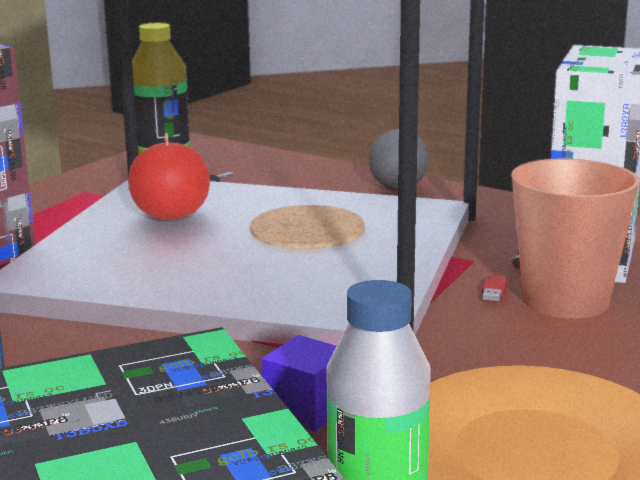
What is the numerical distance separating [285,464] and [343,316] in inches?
9.60

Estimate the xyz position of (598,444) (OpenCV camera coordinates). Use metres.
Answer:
(0.156, 0.115, 0.632)

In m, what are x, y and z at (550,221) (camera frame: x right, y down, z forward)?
(0.157, -0.013, 0.767)

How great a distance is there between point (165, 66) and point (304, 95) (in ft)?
9.331

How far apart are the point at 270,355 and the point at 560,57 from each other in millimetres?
1787

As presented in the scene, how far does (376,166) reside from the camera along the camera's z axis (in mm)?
1048

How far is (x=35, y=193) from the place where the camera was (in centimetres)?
107.1

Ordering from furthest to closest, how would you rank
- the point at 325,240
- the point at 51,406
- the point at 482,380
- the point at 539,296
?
the point at 325,240, the point at 539,296, the point at 482,380, the point at 51,406

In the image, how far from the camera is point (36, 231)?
38.27 inches

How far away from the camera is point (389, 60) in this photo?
4371 mm

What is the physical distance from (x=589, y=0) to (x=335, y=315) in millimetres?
1653

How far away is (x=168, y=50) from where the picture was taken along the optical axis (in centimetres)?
112.8

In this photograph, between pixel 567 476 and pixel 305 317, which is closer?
pixel 567 476

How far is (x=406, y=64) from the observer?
66.6 centimetres

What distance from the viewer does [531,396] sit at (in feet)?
2.218

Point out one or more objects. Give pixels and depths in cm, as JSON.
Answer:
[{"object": "USB stick", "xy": [494, 287], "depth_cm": 83.0}, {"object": "bottle", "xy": [159, 89], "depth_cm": 112.5}]

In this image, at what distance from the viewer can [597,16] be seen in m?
2.245

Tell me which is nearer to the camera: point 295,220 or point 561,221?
point 561,221
